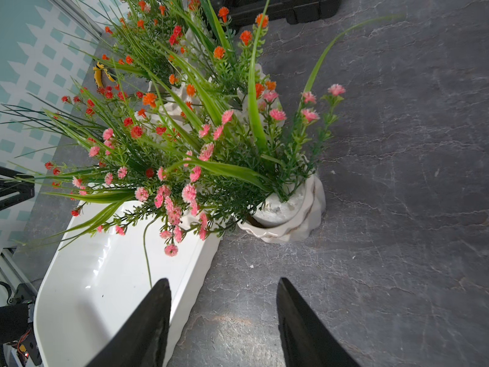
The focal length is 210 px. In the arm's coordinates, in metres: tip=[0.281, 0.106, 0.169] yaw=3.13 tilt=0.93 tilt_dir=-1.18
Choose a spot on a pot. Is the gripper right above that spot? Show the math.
Pot: pixel (301, 212)
Spot straight below the gripper: (293, 277)
Offset right in the picture ~ 0.026 m
Offset up in the picture ~ 0.050 m
Picture right, in the arm's axes = (cos(yaw), sin(yaw)) = (cos(3.13), sin(3.13)) = (-1.000, 0.012)
Picture up, in the arm's axes = (-sin(yaw), cos(yaw)) = (-0.012, -1.000)
Move = offset right * picture right + offset up * picture up = 0.026 * (-1.000, 0.012) + 0.050 * (-0.012, -1.000) = (-0.027, -0.050) m
Target = tip + move = (0.281, 0.106) + (-0.027, -0.050) = (0.254, 0.056) m
Length of the move = sqrt((-0.027)**2 + (-0.050)**2) = 0.057 m
Lined up (within 0.02 m)? 0.057 >= 0.02, so no
